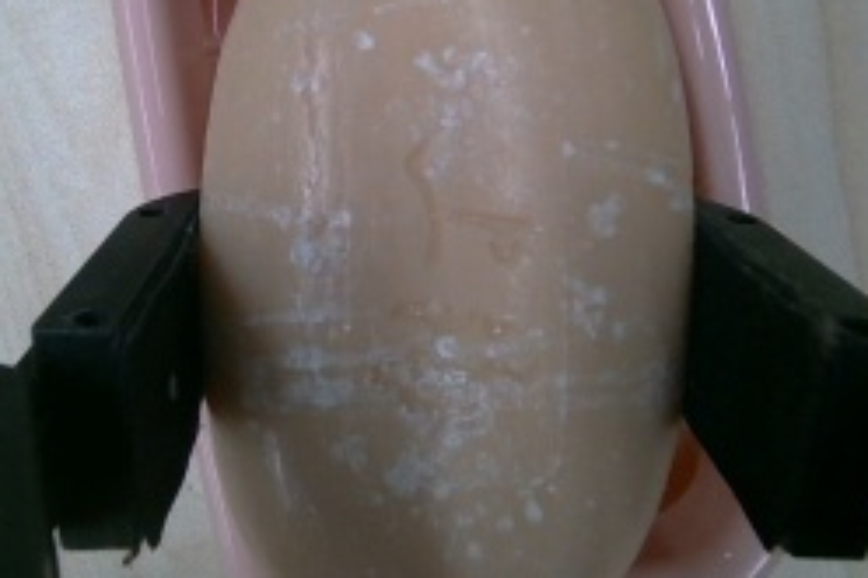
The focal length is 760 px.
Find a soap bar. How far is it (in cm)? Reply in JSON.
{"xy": [446, 176], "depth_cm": 7.1}
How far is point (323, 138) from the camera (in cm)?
7.2
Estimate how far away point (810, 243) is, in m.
0.138
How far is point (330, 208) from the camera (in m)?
0.072
